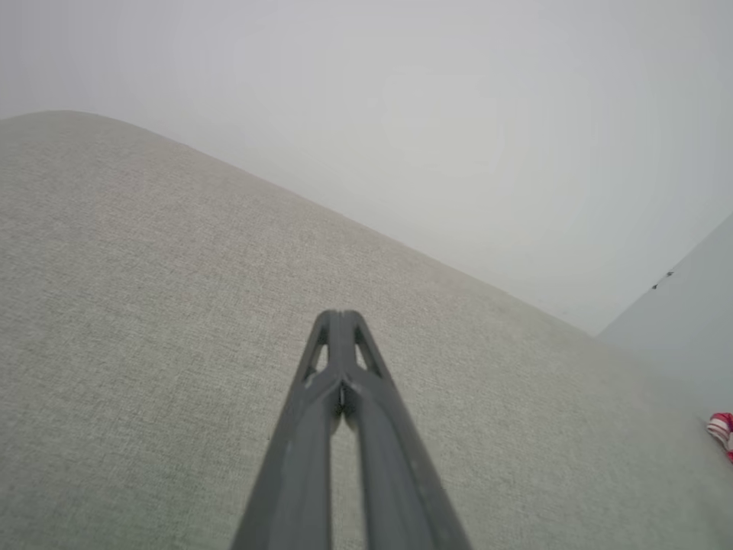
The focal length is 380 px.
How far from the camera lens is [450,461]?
25.3 centimetres

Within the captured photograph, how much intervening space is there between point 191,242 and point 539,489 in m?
0.319

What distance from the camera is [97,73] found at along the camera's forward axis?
52.5cm

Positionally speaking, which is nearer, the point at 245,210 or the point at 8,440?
the point at 8,440

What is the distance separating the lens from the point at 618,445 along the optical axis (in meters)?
0.358

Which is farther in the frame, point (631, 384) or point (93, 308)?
point (631, 384)

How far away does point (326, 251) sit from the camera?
1.257ft

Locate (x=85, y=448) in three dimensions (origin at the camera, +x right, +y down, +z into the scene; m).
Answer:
(-0.129, 0.080, 0.163)

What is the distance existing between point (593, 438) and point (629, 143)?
20.46 inches

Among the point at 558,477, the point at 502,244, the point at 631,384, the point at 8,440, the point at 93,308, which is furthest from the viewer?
the point at 502,244

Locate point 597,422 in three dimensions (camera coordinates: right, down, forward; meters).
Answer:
(0.218, 0.139, 0.370)

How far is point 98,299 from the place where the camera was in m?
0.218

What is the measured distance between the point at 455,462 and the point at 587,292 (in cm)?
69.8

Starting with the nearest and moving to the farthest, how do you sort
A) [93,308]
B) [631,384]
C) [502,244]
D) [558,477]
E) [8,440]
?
[8,440] < [93,308] < [558,477] < [631,384] < [502,244]

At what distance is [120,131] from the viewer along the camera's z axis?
0.416 metres

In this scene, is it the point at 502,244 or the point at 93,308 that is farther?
the point at 502,244

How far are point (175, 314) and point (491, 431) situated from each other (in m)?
0.242

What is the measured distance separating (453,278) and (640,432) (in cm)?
24.8

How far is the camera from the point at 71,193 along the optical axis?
0.284 metres

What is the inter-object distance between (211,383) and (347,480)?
0.093 m

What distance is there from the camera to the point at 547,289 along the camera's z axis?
0.806m

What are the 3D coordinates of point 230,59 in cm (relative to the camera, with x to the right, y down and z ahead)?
(-20.3, -32.3, 53.3)

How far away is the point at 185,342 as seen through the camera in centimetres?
22.4
